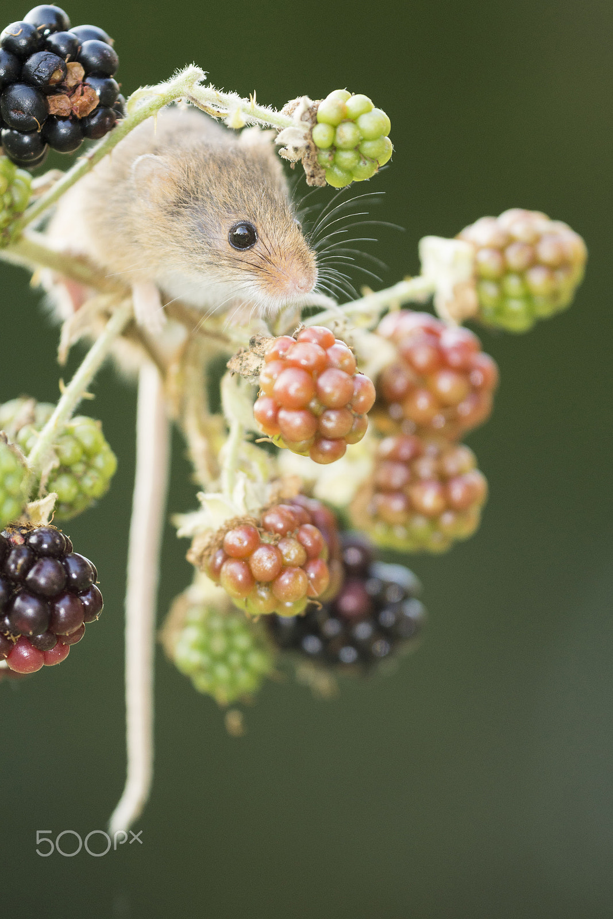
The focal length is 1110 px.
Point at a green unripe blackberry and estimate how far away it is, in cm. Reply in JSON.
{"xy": [524, 266], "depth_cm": 17.3}
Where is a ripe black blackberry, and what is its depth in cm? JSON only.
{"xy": [357, 615], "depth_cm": 19.0}
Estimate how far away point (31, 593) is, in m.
0.12
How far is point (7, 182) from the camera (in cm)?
13.2
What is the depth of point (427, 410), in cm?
17.7
